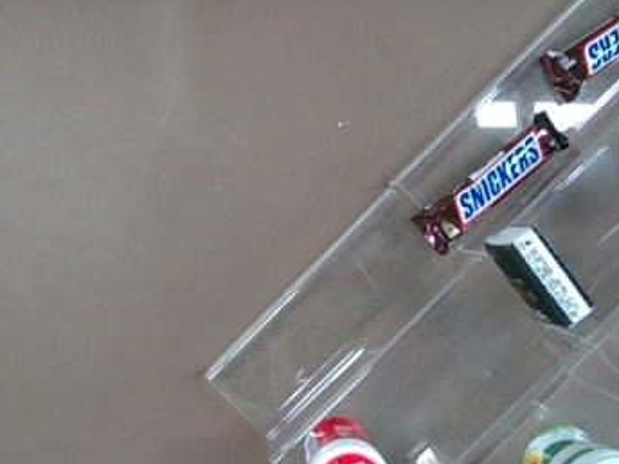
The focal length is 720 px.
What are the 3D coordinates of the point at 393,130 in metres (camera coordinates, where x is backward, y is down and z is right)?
(-0.629, -0.087, 0.071)

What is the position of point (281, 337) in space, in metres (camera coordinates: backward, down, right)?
(-0.619, 0.092, -0.025)

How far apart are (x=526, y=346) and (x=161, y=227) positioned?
1.087ft

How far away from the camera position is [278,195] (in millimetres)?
621

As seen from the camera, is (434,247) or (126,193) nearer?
(434,247)

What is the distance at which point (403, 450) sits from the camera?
0.607m

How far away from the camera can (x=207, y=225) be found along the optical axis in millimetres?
615

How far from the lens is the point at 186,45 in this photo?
0.614m

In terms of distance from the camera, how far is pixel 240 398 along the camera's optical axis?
2.012 feet

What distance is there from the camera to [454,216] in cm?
53.6

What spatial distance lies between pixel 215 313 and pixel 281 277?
0.215 feet

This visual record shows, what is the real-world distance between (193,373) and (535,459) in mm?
293

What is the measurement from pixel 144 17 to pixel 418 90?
0.240m

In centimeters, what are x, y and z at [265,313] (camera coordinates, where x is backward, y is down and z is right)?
(-61.7, 7.1, -3.8)

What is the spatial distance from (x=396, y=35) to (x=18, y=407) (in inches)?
18.08

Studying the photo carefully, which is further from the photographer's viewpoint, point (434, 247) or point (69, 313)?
point (69, 313)

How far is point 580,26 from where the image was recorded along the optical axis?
63.9cm

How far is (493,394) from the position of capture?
0.620m

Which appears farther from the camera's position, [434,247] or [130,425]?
[130,425]

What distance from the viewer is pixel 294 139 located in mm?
622

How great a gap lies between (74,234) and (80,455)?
0.641ft
